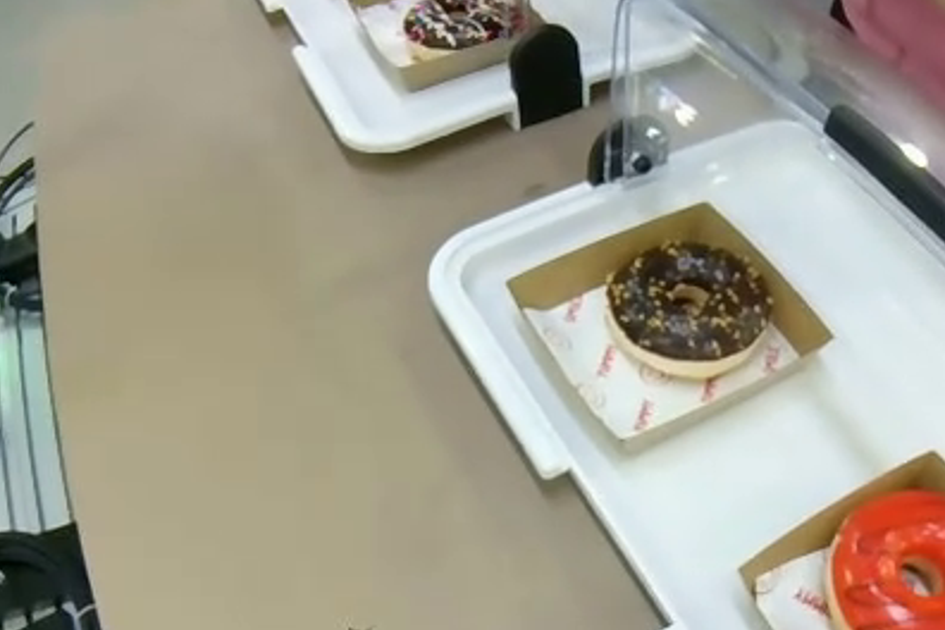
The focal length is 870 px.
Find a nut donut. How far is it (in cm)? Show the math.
Location: (688, 309)
Edge pixels: (609, 310), (769, 310)
Span in the image = 769 - 609 = 160 px
True span ~ 9.0 cm
Distance from the camera = focal length * true span / span in the image = 870 * 9.0 / 160 = 48.9 cm
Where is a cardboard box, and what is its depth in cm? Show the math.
Location: (550, 287)
Edge pixels: (559, 373), (772, 266)
Span in the image = sqrt((772 - 559)**2 + (373 - 266)**2) = 238 px
True span ~ 14.3 cm
Distance from the camera = focal length * true span / span in the image = 870 * 14.3 / 238 = 52.3 cm
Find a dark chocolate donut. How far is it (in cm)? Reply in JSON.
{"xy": [454, 17], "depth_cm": 64.4}
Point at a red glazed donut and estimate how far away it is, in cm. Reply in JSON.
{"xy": [922, 535], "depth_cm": 39.8}
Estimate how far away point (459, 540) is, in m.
0.444
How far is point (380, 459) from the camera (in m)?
0.470
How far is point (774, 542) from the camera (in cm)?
40.6
